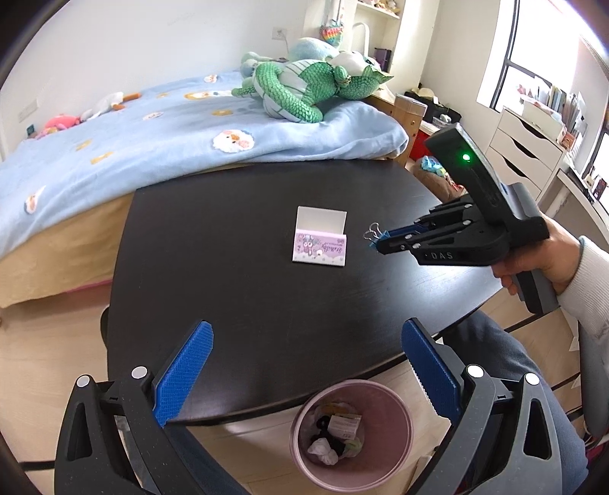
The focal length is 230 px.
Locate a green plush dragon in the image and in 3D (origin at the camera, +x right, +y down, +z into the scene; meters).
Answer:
(304, 88), at (-0.006, -0.406, 0.453)

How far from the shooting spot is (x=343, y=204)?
369 mm

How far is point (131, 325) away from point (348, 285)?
0.25 meters

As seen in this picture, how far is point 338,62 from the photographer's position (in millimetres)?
462

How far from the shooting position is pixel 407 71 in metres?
1.19

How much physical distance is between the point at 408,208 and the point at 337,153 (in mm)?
194

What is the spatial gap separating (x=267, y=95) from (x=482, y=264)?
0.50 m

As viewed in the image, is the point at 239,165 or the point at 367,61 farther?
the point at 367,61

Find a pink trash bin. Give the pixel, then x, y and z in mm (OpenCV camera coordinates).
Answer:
[352,427], at (100, 376, 417)

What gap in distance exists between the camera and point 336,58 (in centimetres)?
47.0

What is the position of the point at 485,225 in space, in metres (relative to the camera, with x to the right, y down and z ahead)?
(0.141, -0.025, 0.144)

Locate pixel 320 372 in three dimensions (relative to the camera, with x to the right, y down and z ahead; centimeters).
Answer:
(1.2, 10.7, 20.0)

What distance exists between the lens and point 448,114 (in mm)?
1223

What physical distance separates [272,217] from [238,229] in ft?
0.17

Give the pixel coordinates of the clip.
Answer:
[375, 235]

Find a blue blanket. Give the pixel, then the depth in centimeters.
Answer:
[152,133], 45.4 centimeters

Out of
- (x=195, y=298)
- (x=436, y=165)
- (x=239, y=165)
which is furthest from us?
(x=436, y=165)

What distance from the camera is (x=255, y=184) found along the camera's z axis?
14.87 inches

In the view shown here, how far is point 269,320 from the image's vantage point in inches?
9.01

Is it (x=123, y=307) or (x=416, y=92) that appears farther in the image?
(x=416, y=92)

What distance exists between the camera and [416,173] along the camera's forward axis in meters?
1.28
